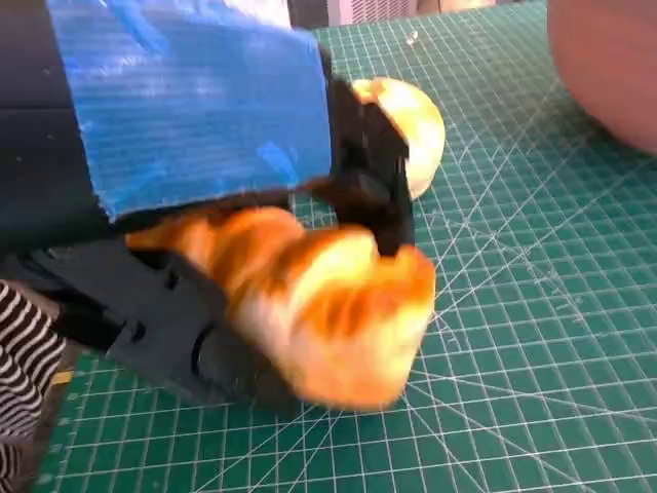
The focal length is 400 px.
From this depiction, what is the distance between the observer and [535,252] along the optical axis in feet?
0.61

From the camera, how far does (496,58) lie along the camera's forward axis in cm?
31.7

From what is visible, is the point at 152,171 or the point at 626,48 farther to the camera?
the point at 626,48

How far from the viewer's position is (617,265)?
0.18 m

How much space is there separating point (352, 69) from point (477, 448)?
28.6 cm

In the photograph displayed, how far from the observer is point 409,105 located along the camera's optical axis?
198mm

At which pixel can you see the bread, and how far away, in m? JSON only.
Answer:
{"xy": [330, 307], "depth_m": 0.108}

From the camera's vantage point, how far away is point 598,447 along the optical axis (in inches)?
5.18

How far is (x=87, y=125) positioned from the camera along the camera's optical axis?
0.05 metres

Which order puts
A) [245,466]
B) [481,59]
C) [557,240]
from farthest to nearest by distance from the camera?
[481,59]
[557,240]
[245,466]

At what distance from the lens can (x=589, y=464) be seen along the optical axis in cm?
12.8

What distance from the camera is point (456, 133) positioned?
0.25 meters

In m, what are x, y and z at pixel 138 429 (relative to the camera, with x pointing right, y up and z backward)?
(-0.070, -0.067, -0.148)

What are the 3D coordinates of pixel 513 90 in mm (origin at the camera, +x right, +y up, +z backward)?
(131, 111, -281)

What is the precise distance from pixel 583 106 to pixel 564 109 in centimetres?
4.2

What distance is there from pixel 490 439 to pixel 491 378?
2.2 centimetres

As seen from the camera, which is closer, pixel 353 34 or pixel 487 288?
pixel 487 288

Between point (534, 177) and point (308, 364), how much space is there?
0.581ft
